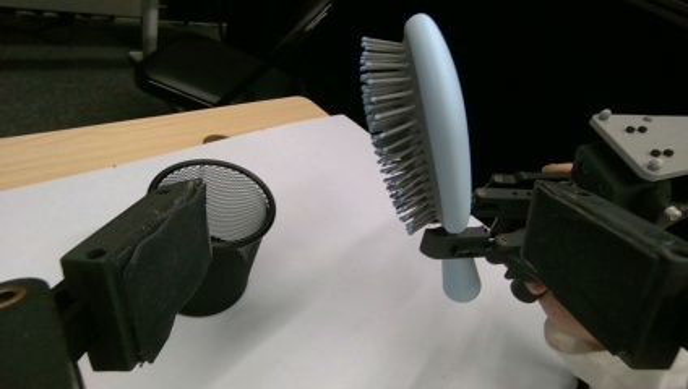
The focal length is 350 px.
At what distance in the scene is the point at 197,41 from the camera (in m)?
1.12

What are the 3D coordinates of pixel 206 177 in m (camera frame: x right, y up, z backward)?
(-0.113, 0.014, -0.292)

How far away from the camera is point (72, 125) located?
4.080ft

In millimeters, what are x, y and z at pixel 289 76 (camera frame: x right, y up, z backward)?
(-190, 417, -1246)

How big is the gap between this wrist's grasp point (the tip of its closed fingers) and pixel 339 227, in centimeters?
32.1

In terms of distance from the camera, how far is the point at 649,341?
6.4 cm

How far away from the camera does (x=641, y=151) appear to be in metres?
0.17

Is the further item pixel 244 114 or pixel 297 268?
pixel 244 114

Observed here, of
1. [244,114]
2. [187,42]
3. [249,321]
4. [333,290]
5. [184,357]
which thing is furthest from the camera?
[187,42]

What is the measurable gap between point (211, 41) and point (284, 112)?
730 millimetres

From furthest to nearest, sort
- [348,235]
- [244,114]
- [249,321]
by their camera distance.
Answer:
[244,114] → [348,235] → [249,321]

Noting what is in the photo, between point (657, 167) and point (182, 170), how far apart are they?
0.962 ft

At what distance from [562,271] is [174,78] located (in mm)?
1047

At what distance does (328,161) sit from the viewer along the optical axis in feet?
1.74

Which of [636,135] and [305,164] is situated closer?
[636,135]

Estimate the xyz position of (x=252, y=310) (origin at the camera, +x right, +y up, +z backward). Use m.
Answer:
(-0.081, -0.103, -0.313)

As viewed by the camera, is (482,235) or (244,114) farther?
(244,114)

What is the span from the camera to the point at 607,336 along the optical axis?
72mm

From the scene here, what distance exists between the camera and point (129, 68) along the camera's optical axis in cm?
161.4

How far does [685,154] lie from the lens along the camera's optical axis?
6.76 inches

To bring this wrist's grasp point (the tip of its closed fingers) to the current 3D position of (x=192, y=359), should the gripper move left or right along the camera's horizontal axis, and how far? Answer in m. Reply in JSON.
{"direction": "left", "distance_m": 0.125}

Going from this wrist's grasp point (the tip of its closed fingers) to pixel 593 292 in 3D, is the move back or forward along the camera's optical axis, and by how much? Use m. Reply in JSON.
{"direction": "back", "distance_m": 0.039}

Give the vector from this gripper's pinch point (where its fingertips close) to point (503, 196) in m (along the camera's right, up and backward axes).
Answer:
(0.094, 0.006, -0.114)

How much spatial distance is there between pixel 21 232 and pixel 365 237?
12.95 inches

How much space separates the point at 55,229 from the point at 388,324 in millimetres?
314

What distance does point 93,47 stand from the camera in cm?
163.1

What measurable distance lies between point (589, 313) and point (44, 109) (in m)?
1.65
